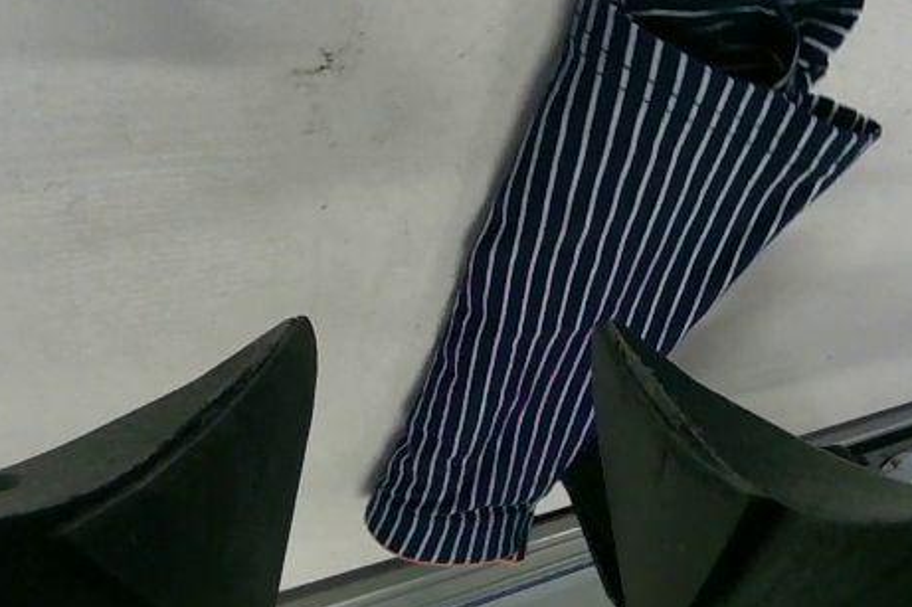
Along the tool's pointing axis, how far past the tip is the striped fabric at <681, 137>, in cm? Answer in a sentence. Along the tool axis, the striped fabric at <681, 137> sits beyond the tool tip by 8.2 centimetres.
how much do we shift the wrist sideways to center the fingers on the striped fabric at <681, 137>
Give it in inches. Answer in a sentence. The left/right displacement of the striped fabric at <681, 137> relative to the tool tip is 2.4 inches right.
